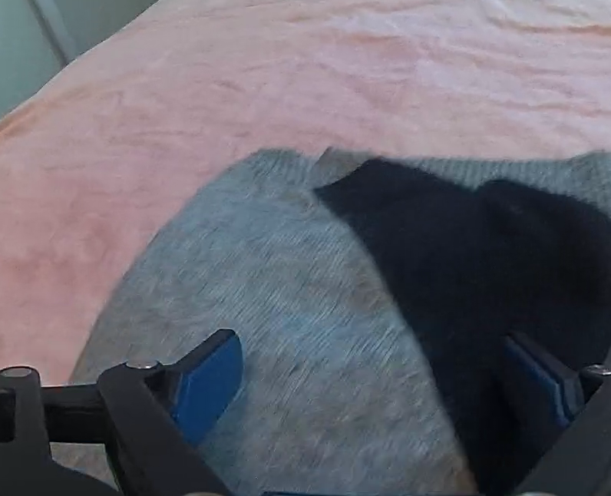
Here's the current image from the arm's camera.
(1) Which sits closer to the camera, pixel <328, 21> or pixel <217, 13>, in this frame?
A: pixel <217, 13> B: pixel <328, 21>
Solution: B: pixel <328, 21>
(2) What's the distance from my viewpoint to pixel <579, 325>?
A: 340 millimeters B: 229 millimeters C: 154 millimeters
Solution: C: 154 millimeters
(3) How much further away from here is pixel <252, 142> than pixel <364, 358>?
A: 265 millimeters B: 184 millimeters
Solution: B: 184 millimeters
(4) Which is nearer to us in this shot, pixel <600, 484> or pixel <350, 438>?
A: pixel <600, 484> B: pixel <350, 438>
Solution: A: pixel <600, 484>
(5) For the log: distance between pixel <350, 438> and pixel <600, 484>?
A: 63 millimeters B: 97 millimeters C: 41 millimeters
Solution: B: 97 millimeters
